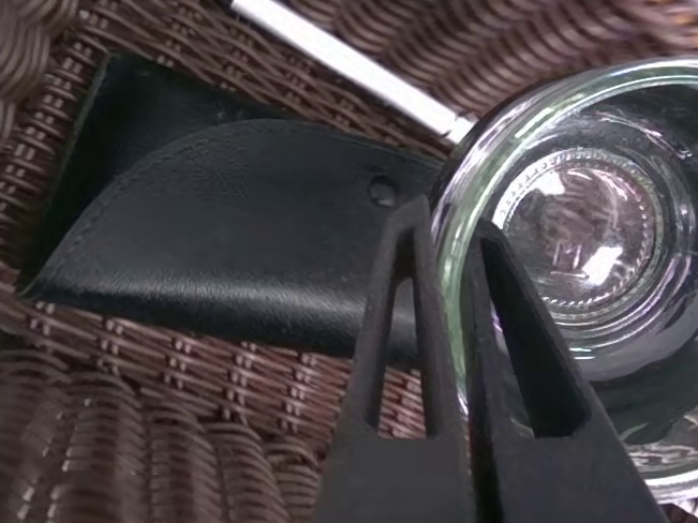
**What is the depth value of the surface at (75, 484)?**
Estimated at 6.3 inches.

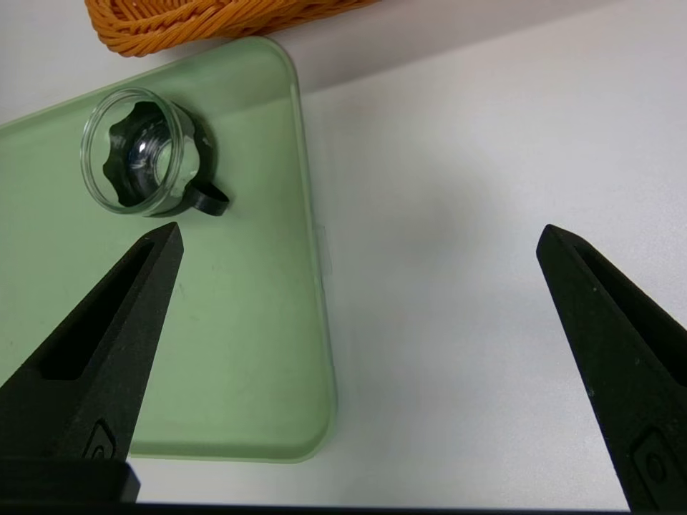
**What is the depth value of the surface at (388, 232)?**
Estimated at 10.9 inches.

